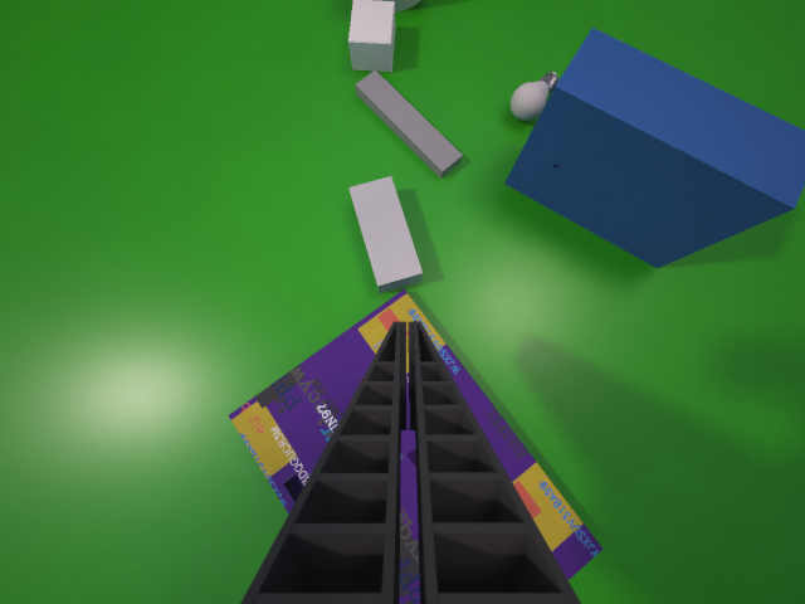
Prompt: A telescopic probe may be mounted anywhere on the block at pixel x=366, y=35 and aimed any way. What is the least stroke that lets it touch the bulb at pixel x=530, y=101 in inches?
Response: 3.5

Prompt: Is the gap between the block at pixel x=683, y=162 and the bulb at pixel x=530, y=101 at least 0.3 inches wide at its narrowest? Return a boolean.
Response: True

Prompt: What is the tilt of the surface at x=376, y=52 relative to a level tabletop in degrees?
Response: 90

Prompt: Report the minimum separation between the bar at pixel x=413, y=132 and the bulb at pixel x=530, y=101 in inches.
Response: 2.0

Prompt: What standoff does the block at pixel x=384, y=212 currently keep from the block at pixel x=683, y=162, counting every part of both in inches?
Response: 3.0

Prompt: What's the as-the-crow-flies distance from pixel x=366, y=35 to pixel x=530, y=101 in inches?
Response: 4.7

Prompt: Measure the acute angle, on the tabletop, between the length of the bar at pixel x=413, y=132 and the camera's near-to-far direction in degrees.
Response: 42

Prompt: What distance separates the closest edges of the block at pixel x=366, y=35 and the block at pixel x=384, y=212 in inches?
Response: 3.8

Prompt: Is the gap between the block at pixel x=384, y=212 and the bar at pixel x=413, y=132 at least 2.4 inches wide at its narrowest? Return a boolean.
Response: False

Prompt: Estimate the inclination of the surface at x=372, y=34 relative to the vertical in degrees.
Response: 90

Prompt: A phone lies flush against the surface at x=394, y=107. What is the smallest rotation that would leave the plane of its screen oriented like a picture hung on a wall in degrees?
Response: 90

